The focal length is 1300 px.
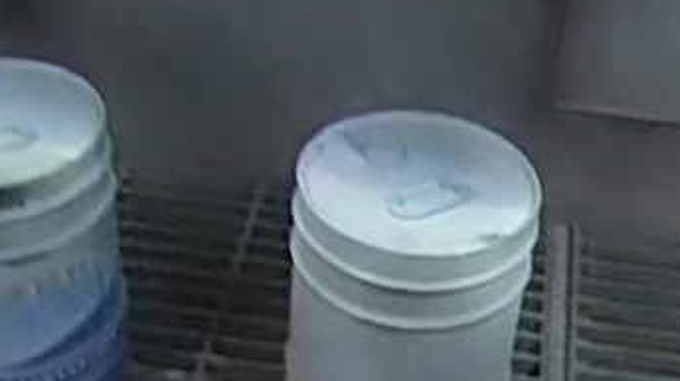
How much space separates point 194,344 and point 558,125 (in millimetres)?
568

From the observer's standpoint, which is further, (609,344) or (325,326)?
(609,344)

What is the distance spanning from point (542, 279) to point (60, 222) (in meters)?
0.680

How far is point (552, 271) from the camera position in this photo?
1787 millimetres

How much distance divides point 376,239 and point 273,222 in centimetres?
53.0

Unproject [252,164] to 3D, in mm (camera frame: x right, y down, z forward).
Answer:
(-118, -34, 1746)

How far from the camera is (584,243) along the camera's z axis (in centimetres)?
182.4

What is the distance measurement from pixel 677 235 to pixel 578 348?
250 millimetres

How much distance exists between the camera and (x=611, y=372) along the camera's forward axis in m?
1.705

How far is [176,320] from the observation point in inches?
69.71

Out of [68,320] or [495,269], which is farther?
[68,320]

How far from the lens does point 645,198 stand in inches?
71.85

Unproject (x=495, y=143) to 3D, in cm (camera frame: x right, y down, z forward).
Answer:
(17.1, -5.2, 143.6)

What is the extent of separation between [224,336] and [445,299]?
484 millimetres

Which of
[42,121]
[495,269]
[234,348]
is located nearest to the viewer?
[495,269]

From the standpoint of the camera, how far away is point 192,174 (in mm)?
1883

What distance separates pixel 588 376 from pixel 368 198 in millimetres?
483

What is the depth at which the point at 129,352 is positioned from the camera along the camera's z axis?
5.456 ft

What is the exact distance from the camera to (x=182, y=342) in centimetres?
174.0

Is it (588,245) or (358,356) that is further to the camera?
(588,245)

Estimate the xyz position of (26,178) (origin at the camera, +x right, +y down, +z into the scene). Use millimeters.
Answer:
(-342, -13, 1423)

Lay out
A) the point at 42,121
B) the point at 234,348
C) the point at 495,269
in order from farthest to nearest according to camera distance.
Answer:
the point at 234,348, the point at 42,121, the point at 495,269

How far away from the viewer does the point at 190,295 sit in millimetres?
1797
